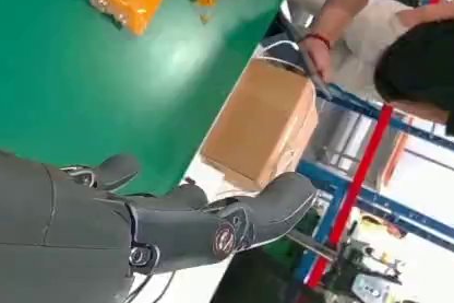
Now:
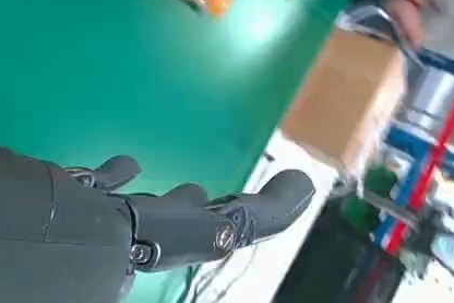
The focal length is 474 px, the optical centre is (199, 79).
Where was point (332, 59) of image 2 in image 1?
[249, 87]
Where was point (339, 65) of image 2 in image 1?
[256, 92]
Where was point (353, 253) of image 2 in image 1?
[275, 290]
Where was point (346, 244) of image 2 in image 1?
[269, 281]
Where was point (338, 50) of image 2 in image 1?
[255, 78]
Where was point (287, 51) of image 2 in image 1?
[206, 76]
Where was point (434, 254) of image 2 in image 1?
[355, 294]
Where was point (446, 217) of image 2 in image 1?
[366, 256]
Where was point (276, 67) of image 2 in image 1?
[196, 90]
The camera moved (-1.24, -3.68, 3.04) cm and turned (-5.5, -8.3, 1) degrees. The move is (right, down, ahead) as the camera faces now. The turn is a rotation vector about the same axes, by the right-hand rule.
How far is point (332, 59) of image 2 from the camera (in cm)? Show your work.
Same point in image 1: (249, 87)
Lens distortion: small
Without the rotation = (249, 87) rotated by (5.5, 8.3, -1) degrees = (320, 39)
Parallax in y = 39 − 59 = -20 px
Pixels from centre = 39 − 79 = -40 px
Depth = (focal length × move down − pixels from centre × move ahead) / parallax = (474 × (-3.68) − (-40) × 3.04) / (-20) = (-1744.32 − (-121.6)) / (-20) = -1622.72 / (-20) = 81.1 cm
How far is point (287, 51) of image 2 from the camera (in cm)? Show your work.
Same point in image 1: (206, 76)
Lens distortion: small
Without the rotation = (206, 76) rotated by (5.5, 8.3, -1) degrees = (275, 29)
Parallax in y = 29 − 51 = -22 px
Pixels from centre = 29 − 79 = -50 px
Depth = (focal length × move down − pixels from centre × move ahead) / parallax = (474 × (-3.68) − (-50) × 3.04) / (-22) = (-1744.32 − (-152)) / (-22) = -1592.32 / (-22) = 72.4 cm
